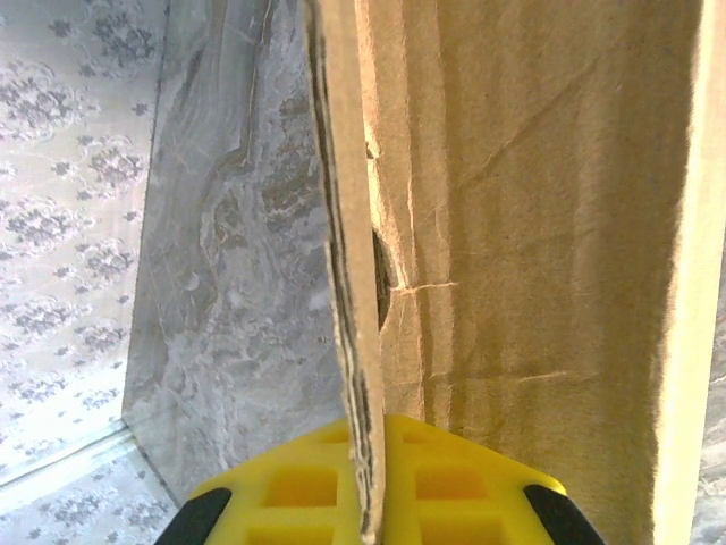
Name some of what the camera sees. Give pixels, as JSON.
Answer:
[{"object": "paper box", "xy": [522, 227]}]

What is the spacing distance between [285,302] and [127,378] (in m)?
0.383

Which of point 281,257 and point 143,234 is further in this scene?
point 143,234

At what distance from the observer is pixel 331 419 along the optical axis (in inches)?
14.05

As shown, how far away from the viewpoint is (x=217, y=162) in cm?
37.8

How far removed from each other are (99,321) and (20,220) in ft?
0.545

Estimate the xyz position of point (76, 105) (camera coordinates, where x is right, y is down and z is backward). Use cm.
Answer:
(-24.6, -14.1, -37.0)

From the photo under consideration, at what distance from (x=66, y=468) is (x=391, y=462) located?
71.1 cm

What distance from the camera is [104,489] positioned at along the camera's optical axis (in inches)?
23.83

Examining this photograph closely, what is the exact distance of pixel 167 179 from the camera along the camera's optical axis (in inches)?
17.11

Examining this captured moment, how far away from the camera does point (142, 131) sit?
1.392 ft

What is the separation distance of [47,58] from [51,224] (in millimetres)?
151

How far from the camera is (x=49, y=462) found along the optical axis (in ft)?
1.930

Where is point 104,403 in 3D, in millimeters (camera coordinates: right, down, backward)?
(-367, 181, -614)

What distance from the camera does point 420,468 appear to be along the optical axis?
2.76 inches

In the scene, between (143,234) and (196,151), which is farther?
(143,234)

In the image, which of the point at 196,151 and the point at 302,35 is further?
the point at 196,151

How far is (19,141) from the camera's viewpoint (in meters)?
0.356
